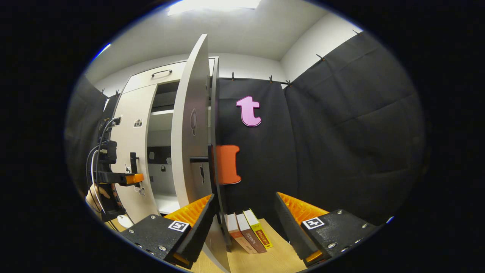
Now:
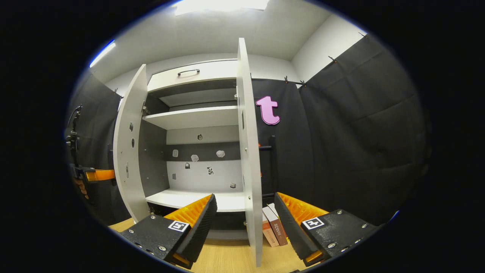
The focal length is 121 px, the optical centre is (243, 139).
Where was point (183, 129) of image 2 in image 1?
[160, 131]
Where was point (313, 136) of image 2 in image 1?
[297, 138]
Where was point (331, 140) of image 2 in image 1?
[316, 142]
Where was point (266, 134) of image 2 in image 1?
[246, 136]
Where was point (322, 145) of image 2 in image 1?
[306, 148]
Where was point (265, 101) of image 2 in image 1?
[246, 101]
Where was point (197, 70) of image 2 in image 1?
[169, 71]
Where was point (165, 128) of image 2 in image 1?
hidden
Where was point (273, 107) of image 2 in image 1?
[255, 108]
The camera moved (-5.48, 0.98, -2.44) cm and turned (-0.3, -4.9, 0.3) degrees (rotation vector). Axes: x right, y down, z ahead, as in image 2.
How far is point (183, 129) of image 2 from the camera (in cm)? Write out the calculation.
Match in image 1: (160, 131)
Lens distortion: too large to triangulate
Depth ~ 45.6 cm
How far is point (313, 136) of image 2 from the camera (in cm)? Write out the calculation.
Match in image 1: (297, 138)
Lens distortion: too large to triangulate
Depth ~ 61.4 cm
